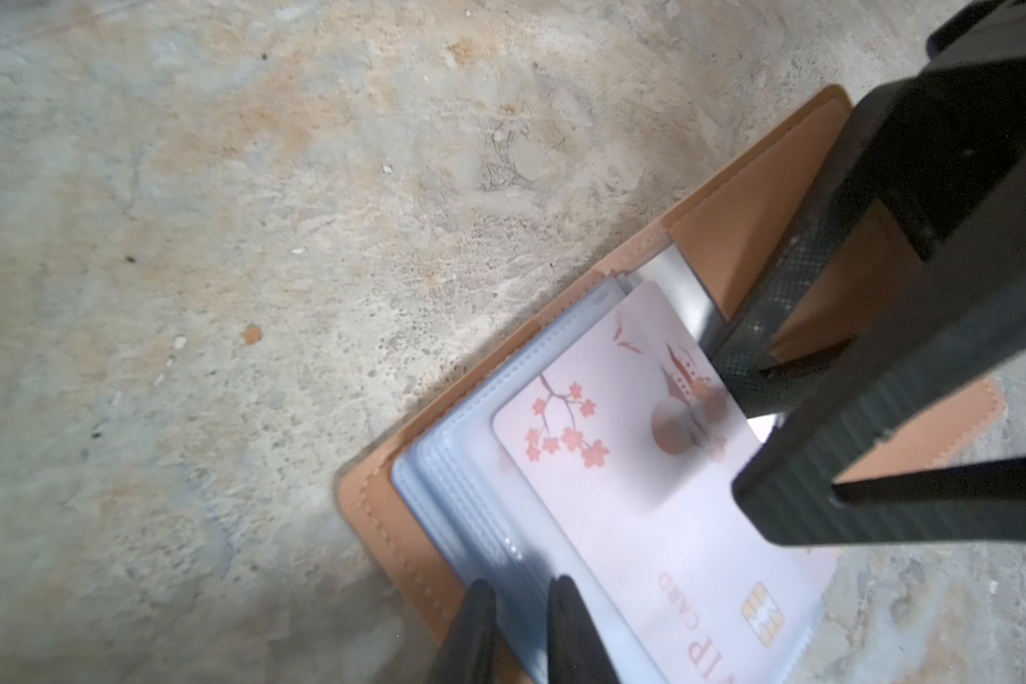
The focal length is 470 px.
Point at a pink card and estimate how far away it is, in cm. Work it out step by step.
Position in the image: (625, 435)
Edge pixels: (569, 349), (791, 668)
Apparent size = √((791 - 569)² + (668 - 349)²) = 389 px
Real size ≈ 9.4 cm
Depth = focal length · real size / apparent size = 470 · 9.4 / 389 = 11.4 cm
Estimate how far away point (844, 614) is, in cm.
13.4
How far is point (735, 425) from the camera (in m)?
0.125
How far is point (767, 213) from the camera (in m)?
0.128
